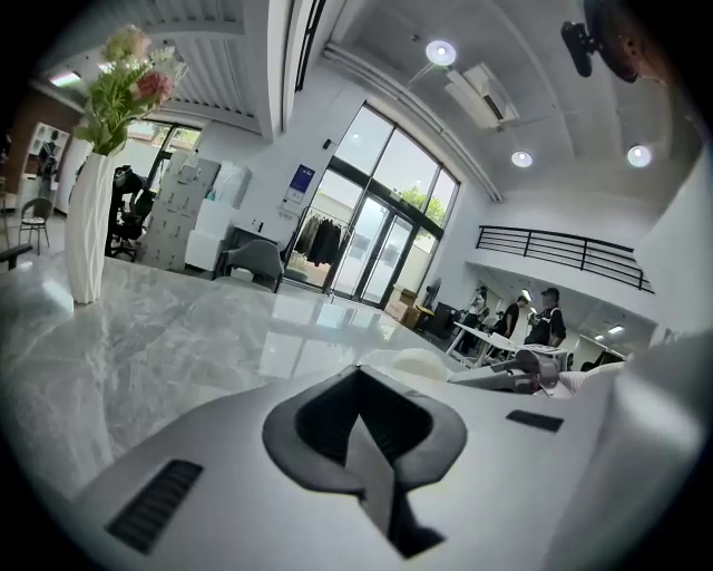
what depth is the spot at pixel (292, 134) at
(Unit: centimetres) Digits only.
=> 226.9
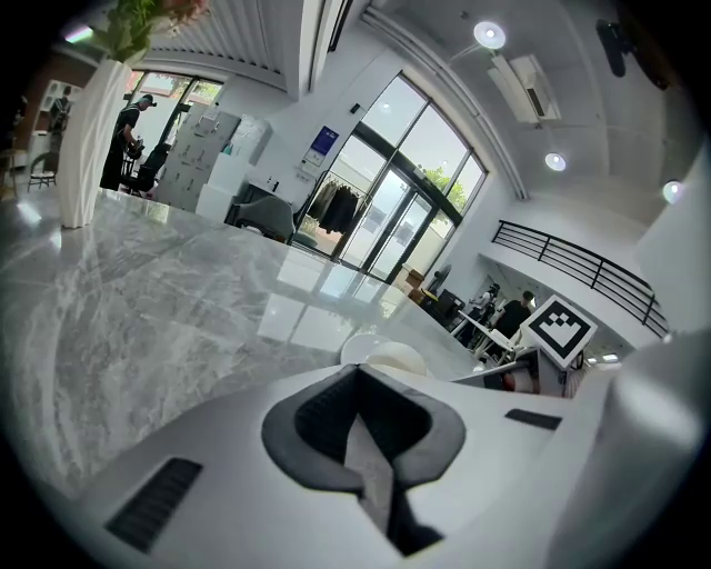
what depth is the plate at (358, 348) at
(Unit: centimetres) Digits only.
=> 23.5
